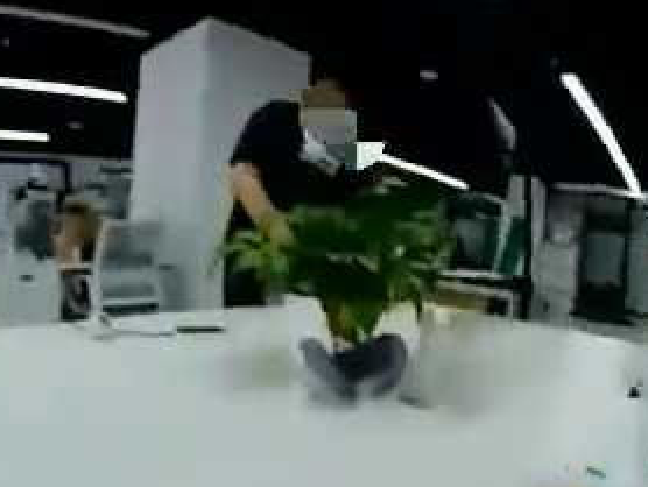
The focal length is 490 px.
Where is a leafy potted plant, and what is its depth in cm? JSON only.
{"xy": [364, 257], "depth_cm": 71.4}
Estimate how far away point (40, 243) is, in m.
2.927
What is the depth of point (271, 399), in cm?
70.7
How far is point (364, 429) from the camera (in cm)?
60.9
